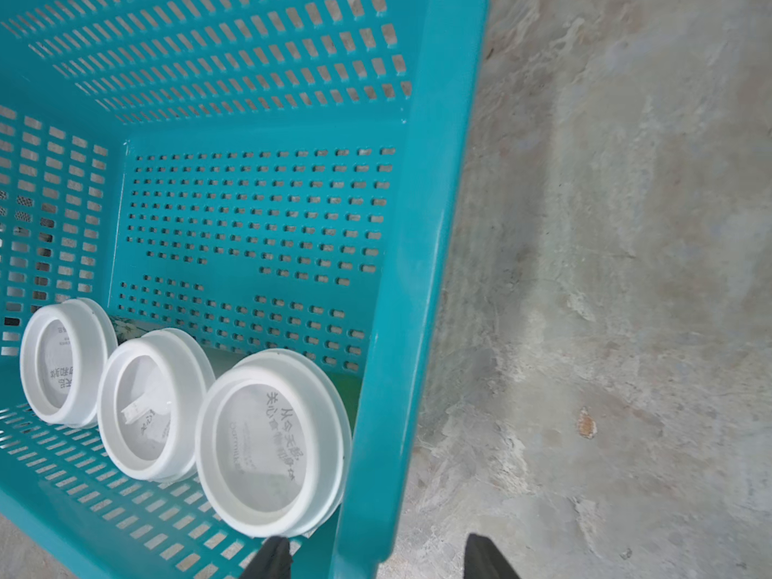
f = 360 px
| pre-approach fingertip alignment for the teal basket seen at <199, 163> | 14 centimeters left, 8 centimeters up |
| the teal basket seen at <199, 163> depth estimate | 28 centimeters |
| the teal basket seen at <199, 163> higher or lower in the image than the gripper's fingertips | higher |
